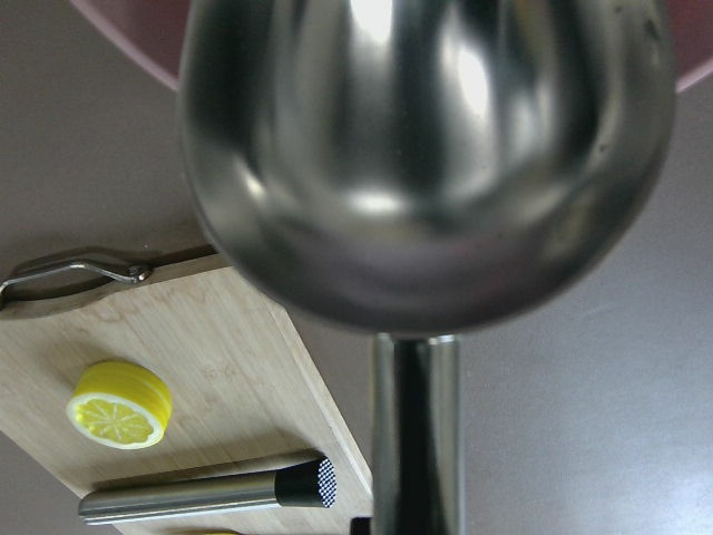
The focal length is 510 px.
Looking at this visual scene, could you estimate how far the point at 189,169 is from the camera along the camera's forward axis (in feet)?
0.374

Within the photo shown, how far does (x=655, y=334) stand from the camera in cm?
29.8

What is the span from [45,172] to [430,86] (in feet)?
0.764

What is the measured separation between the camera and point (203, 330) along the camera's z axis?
0.961 ft

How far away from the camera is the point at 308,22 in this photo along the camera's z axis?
0.094 m

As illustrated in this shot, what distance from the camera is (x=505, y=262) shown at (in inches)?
4.06

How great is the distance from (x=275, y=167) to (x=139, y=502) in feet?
1.216

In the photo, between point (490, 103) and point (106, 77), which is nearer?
point (490, 103)

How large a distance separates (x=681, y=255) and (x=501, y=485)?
23.1 centimetres

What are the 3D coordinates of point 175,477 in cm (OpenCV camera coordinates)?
(-13.7, 15.9, 38.8)

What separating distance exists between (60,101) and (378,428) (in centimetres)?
21.6

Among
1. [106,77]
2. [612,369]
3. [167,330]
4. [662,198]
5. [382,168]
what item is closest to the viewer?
[382,168]

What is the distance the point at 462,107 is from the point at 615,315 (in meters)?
0.240

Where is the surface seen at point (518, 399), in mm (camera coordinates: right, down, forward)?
(106, 88, 340)

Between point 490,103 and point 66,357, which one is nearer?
point 490,103

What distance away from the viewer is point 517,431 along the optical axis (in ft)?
1.183

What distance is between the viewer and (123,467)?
0.385 m

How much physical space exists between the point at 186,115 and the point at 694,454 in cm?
41.1

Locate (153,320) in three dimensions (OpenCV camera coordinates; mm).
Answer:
(-115, 31, 289)

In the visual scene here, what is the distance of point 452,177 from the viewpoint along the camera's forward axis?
0.097 m

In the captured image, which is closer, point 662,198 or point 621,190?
point 621,190

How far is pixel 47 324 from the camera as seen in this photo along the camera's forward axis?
29.6 centimetres

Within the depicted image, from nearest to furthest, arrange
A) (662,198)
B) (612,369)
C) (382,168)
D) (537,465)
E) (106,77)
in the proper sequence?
(382,168) < (106,77) < (662,198) < (612,369) < (537,465)
